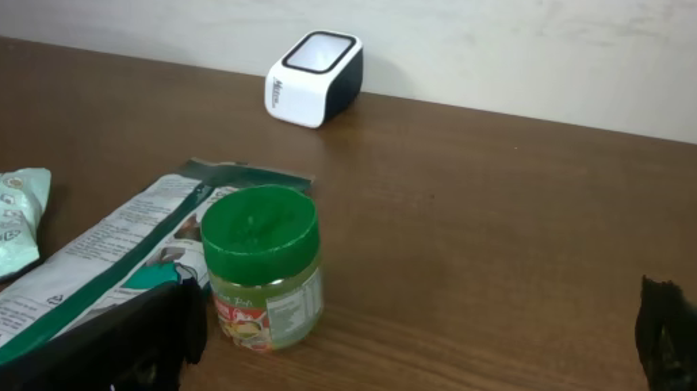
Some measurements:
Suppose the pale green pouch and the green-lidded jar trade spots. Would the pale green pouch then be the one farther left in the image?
No.
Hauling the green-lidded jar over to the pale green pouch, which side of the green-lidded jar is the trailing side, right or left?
Right.
